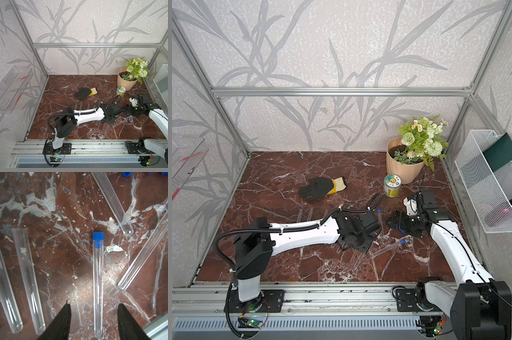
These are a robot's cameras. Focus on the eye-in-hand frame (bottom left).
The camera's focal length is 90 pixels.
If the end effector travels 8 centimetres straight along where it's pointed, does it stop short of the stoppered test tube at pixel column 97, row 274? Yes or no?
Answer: no
